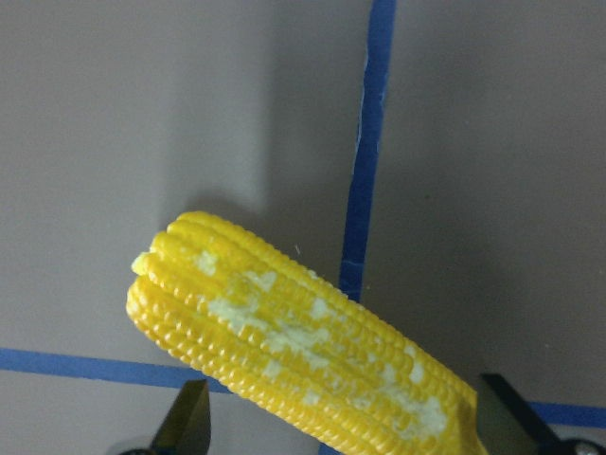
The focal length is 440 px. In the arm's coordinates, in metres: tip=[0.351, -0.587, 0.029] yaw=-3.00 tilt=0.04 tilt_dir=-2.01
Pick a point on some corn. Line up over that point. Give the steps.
Corn: pixel (303, 352)
Spot straight below the gripper: (339, 386)
Error right in the picture ≈ -0.013 m
Error up in the picture ≈ 0.018 m
Picture right, in the arm's axes = (cos(yaw), sin(yaw)) = (cos(-3.00), sin(-3.00)) = (-0.990, -0.141)
Picture up, in the arm's axes = (-sin(yaw), cos(yaw)) = (0.141, -0.990)
Move = error right * picture right + error up * picture up = -0.013 * (-0.990, -0.141) + 0.018 * (0.141, -0.990) = (0.015, -0.016) m
Target = tip + move = (0.351, -0.587) + (0.015, -0.016) = (0.366, -0.603) m
Length of the move = sqrt(0.015^2 + (-0.016)^2) = 0.022 m
Lined up to begin with (within 0.02 m)? 0.022 >= 0.02, so no
